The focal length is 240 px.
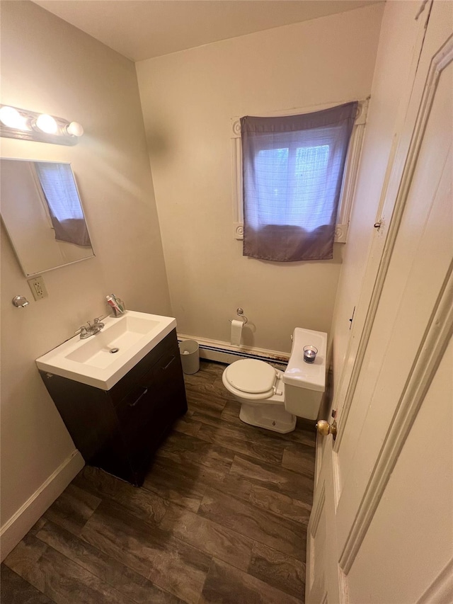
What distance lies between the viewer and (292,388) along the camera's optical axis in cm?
137

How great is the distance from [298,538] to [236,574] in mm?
342

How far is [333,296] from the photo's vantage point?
1.83 m

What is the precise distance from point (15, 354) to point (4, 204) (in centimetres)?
68

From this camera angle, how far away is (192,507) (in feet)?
4.47

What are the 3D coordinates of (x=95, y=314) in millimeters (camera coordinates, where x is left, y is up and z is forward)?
(853, -79, 1574)

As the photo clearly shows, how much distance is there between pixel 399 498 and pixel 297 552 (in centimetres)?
128

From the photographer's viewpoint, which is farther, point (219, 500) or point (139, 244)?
point (139, 244)

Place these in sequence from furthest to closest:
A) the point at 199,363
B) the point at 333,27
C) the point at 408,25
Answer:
1. the point at 199,363
2. the point at 333,27
3. the point at 408,25

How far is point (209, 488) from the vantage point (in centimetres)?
144

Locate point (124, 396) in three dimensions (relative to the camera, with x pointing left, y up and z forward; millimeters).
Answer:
(518, -480, 1229)

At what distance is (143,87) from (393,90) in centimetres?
170

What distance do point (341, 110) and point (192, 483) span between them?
7.72ft

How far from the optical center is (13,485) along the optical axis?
3.99ft

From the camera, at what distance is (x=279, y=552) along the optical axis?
3.87 feet

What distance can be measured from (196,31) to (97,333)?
1831 mm

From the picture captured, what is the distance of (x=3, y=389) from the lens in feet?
3.67

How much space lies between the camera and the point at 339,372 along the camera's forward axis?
1137 mm

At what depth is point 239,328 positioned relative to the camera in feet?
7.07

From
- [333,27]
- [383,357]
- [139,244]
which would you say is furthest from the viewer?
[139,244]

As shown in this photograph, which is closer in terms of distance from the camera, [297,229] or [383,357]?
[383,357]

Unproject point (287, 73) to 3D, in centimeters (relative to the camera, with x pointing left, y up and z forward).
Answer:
(-36, 133, 141)

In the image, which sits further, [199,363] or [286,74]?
[199,363]
